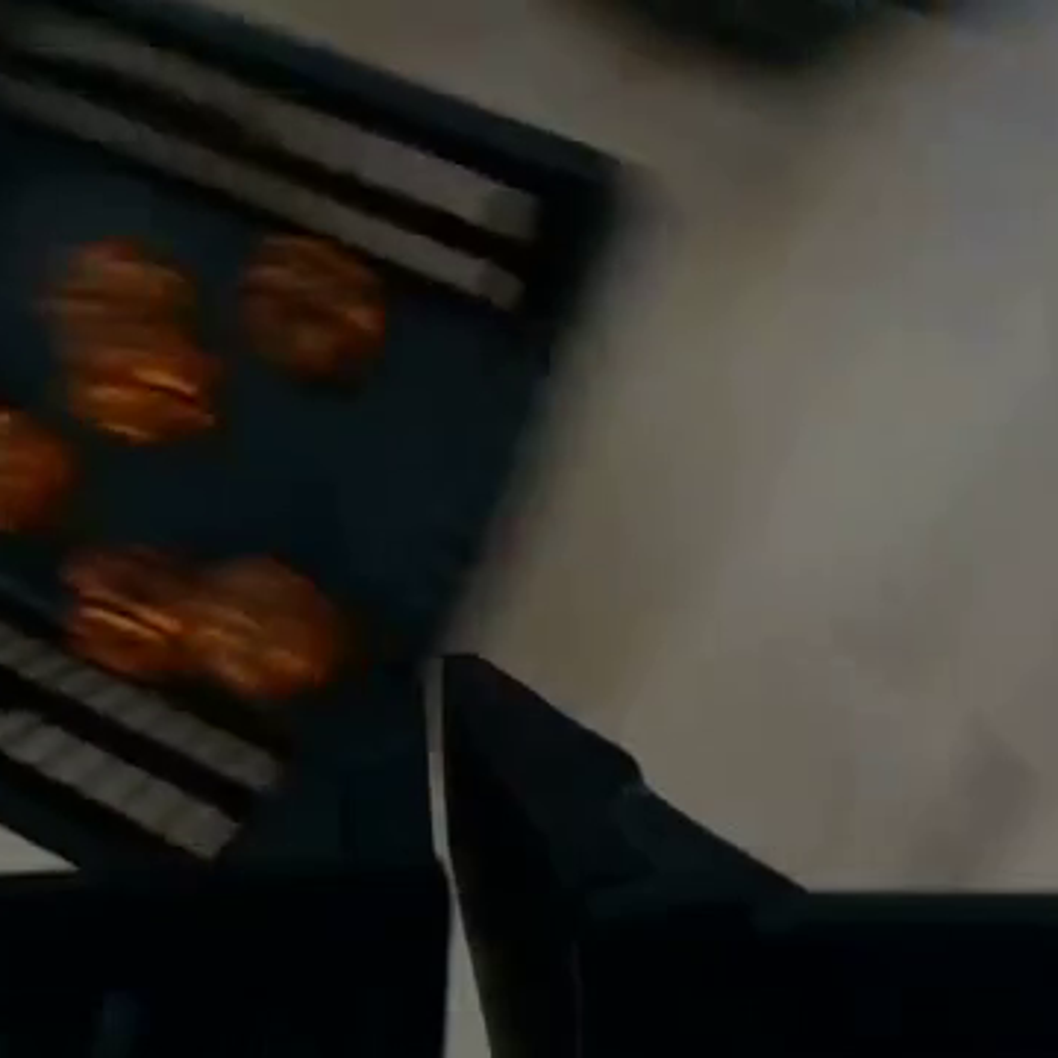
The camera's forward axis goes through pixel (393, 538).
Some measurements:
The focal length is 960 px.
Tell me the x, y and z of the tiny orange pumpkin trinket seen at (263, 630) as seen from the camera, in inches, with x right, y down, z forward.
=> [-0.9, 0.6, 6.6]
